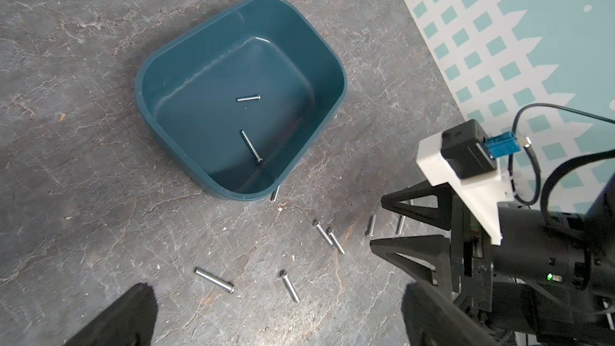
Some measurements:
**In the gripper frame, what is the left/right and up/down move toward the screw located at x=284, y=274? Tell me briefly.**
Go 0.010 metres right and 0.155 metres down.

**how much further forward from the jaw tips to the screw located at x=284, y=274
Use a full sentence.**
Along the tool axis, the screw located at x=284, y=274 sits beyond the tool tip by 0.137 metres.

